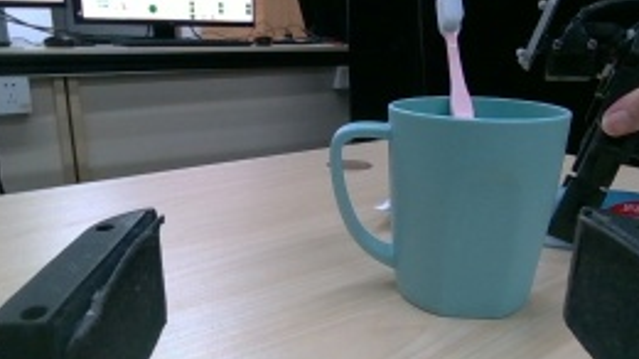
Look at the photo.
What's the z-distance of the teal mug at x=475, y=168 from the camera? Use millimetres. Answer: 234
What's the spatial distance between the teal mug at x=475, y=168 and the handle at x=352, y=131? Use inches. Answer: 2.6
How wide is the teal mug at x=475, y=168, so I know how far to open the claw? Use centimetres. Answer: 10.4
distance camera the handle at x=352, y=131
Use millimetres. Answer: 271
